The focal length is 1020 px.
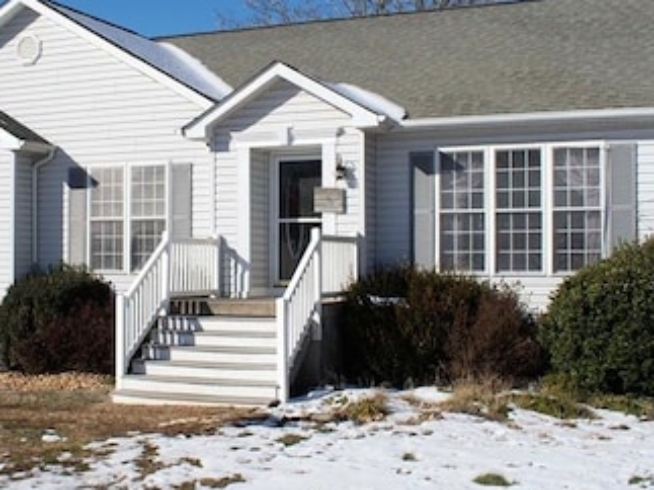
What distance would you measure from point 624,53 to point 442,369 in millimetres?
5705

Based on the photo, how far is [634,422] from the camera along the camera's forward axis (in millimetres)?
11127

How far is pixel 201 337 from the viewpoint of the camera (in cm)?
1356

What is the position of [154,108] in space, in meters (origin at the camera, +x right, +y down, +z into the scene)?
(-2.82, -2.24, 16.48)

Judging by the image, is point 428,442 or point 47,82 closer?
point 428,442

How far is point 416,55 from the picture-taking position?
17.0 m

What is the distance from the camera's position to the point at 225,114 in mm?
15088

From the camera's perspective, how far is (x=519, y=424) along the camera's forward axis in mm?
10779

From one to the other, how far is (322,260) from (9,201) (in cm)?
580

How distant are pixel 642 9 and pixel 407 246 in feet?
19.1

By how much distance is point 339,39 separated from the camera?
60.8 feet

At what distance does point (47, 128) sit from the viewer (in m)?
17.0

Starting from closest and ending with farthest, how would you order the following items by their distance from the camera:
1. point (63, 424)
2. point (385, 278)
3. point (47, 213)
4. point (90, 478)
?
point (90, 478) < point (63, 424) < point (385, 278) < point (47, 213)

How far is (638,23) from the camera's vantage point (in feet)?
53.7

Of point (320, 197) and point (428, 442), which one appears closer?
point (428, 442)

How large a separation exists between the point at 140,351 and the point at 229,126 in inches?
148

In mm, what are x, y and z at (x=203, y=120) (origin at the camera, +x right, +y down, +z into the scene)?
(-1843, -1859, 15078)

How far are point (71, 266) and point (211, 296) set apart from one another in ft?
9.84

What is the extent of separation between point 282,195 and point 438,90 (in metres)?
2.82

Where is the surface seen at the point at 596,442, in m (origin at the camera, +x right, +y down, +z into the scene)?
(2.54, 1.86, 10.02)

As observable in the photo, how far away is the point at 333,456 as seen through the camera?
927 centimetres

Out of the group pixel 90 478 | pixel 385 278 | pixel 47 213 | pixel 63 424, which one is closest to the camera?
pixel 90 478

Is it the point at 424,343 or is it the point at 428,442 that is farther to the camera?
the point at 424,343
